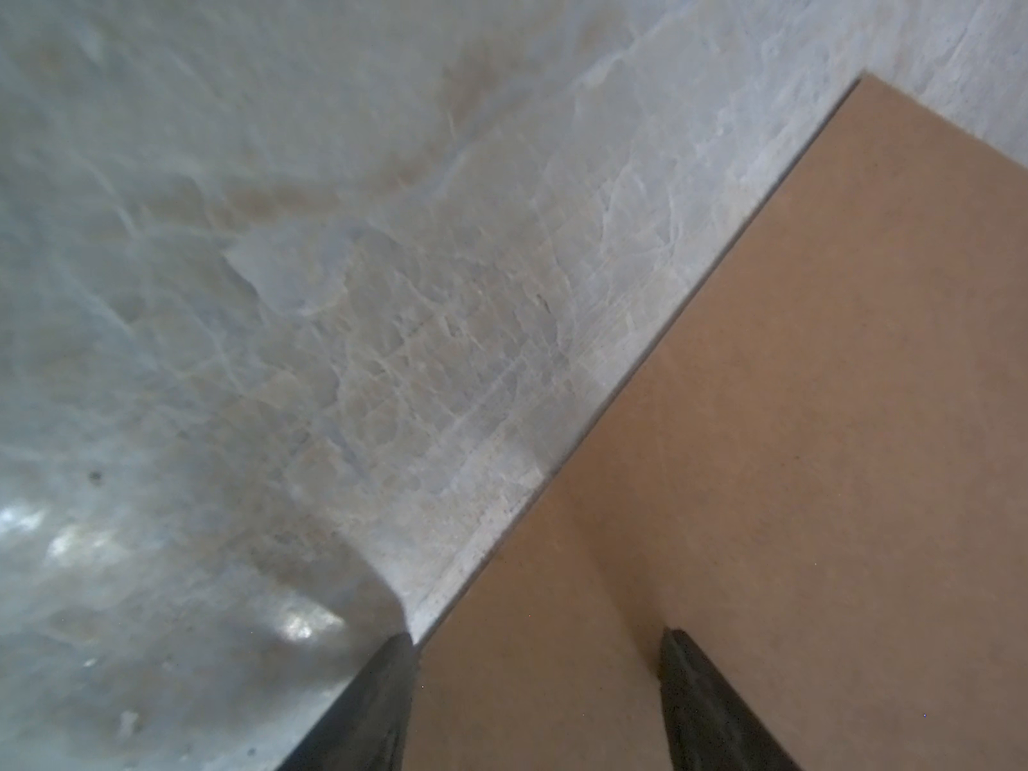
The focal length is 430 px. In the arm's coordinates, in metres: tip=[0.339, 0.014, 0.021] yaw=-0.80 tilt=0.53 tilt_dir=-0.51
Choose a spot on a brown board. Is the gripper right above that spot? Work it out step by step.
Brown board: pixel (865, 486)
Going straight down, the gripper lands at: (519, 638)
Gap right in the picture ≈ 0.076 m
Gap up in the picture ≈ 0.029 m
Picture right, in the arm's axes = (cos(yaw), sin(yaw)) = (cos(-0.80), sin(-0.80)) = (0.697, -0.717)
Picture up, in the arm's axes = (-sin(yaw), cos(yaw)) = (0.717, 0.697)
Move = gap right * picture right + gap up * picture up = 0.076 * (0.697, -0.717) + 0.029 * (0.717, 0.697) = (0.074, -0.034) m
Target = tip + move = (0.339, 0.014) + (0.074, -0.034) = (0.413, -0.020) m
Distance to move = sqrt(0.074^2 + (-0.034)^2) = 0.081 m
Lined up (within 0.02 m)? 0.081 >= 0.02, so no
